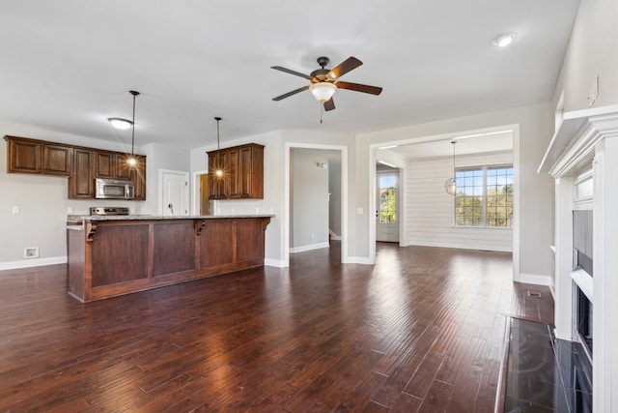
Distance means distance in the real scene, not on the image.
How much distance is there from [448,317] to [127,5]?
12.8 ft

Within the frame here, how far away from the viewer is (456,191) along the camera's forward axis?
27.5 ft

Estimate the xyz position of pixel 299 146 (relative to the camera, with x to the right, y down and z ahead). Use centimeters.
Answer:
(-18, -118, 586)

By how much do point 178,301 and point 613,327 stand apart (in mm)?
3664

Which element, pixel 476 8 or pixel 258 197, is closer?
pixel 476 8

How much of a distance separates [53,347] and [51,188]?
4.91 m

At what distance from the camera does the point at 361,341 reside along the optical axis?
2.43m

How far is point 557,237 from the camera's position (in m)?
2.41

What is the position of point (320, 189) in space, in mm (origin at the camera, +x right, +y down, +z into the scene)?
(314, -492, 8438)

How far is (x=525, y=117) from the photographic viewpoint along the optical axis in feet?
14.6

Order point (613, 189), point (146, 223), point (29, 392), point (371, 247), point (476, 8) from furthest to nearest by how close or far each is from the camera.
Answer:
point (371, 247) → point (146, 223) → point (476, 8) → point (29, 392) → point (613, 189)

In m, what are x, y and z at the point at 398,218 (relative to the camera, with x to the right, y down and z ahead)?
(2.81, 0.36, 9.38)

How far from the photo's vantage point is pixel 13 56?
9.94 ft

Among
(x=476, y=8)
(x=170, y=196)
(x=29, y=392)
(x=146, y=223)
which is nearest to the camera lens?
(x=29, y=392)

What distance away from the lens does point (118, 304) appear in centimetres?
341

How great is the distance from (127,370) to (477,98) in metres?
4.86

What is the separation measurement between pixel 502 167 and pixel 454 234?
7.08 feet

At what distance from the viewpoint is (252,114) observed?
16.0 feet

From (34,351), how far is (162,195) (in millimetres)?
5192

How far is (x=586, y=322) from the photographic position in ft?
7.07

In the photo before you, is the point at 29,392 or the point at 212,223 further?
the point at 212,223

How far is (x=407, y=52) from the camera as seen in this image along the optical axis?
9.75ft

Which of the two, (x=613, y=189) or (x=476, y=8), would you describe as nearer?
(x=613, y=189)
